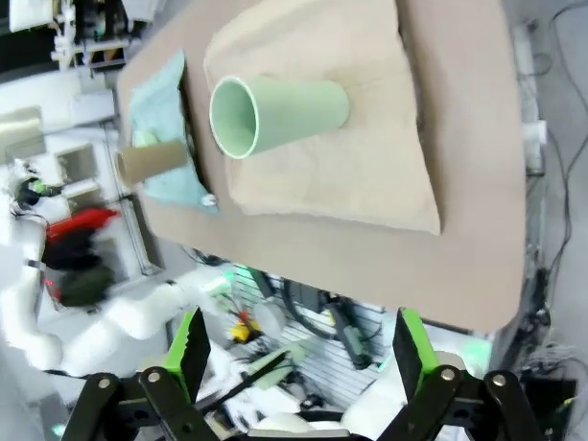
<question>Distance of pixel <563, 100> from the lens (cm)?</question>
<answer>76.2 centimetres</answer>
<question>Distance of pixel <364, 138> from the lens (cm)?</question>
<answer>42.6 centimetres</answer>
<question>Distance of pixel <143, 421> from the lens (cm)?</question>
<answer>9.7 centimetres</answer>
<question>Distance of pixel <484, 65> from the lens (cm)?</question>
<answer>29.2 centimetres</answer>
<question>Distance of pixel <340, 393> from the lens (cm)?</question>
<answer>91.3 centimetres</answer>
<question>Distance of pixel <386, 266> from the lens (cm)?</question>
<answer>47.3 centimetres</answer>
